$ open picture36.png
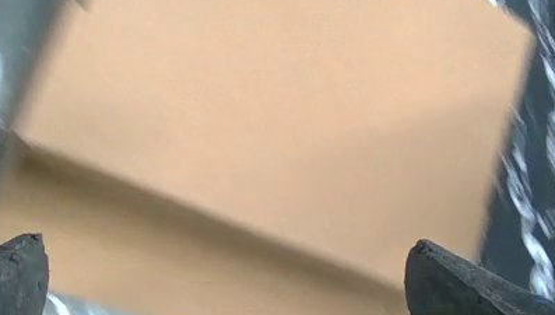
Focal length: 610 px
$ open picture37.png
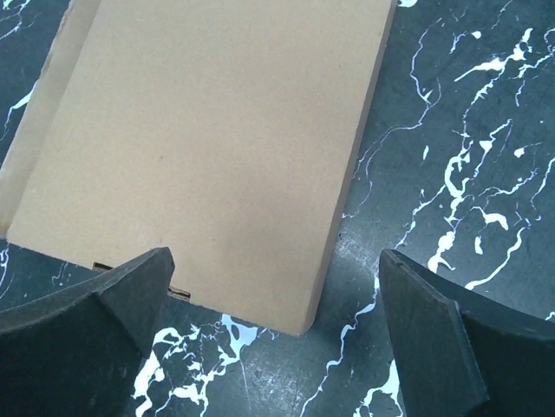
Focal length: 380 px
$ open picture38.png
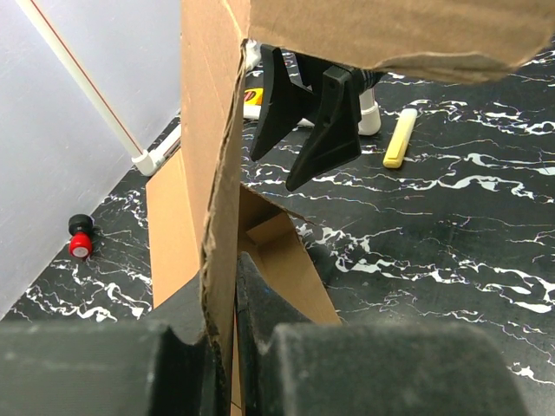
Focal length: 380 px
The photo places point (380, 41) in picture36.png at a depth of 32.7 cm.
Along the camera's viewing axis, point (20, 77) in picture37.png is 32.6 cm out.
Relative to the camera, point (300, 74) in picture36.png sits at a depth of 30.0 cm.
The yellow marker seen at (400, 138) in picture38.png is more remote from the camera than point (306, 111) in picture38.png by 12.7 cm.
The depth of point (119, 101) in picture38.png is 72.0 cm.
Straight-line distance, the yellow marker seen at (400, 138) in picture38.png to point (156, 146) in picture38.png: 48.7 cm.
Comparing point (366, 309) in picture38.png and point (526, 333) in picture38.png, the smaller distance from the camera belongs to point (526, 333) in picture38.png.
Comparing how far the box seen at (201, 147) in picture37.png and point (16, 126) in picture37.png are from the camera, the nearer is the box seen at (201, 147) in picture37.png.
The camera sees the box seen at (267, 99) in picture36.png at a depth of 29.0 cm.
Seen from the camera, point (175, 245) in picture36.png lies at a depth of 32.8 cm.
